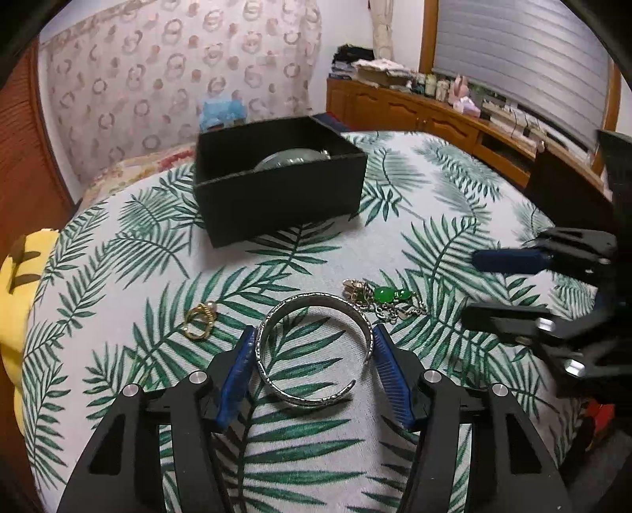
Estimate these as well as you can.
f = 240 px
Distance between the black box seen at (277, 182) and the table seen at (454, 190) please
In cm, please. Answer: 23 cm
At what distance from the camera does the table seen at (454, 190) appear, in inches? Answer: 10 in
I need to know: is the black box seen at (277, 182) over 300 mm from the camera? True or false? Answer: False
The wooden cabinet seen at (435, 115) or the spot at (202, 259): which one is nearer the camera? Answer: The spot at (202, 259)
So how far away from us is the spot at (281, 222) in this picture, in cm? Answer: 18 cm
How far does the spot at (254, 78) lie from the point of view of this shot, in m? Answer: 1.50 m
